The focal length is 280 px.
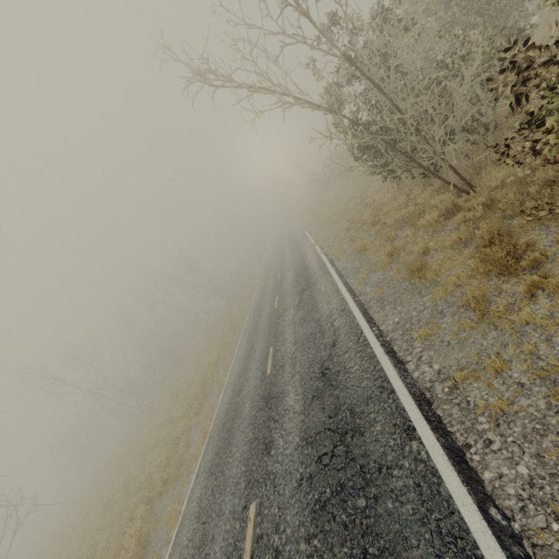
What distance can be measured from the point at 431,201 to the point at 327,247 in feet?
27.7

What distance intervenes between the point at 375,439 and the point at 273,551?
229 cm

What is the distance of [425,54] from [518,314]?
497 inches

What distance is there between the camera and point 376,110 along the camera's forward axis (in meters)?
8.83

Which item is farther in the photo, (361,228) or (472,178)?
(361,228)

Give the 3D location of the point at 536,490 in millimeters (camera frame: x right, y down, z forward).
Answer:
(2437, 1999, 2648)

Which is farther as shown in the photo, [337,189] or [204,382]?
[337,189]

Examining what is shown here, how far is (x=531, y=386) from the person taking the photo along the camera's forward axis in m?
3.28

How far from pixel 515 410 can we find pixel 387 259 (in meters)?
5.57

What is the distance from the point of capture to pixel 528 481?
273cm

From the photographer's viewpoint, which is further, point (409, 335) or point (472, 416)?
point (409, 335)

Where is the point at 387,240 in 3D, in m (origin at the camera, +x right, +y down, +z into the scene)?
(3.74, -1.35, 9.70)

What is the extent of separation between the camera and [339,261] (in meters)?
12.3

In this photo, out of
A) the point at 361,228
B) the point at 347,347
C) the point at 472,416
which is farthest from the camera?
the point at 361,228

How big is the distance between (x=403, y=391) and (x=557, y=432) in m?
1.88

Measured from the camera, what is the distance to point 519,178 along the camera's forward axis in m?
5.90

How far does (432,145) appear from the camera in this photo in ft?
20.6

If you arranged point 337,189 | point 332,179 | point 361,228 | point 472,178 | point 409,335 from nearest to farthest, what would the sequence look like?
point 409,335, point 472,178, point 361,228, point 337,189, point 332,179

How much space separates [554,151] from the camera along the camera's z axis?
3699 millimetres

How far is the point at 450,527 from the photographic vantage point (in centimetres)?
284

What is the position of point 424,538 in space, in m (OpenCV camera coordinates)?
(1.52, 2.72, 2.94)

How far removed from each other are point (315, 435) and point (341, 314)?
144 inches
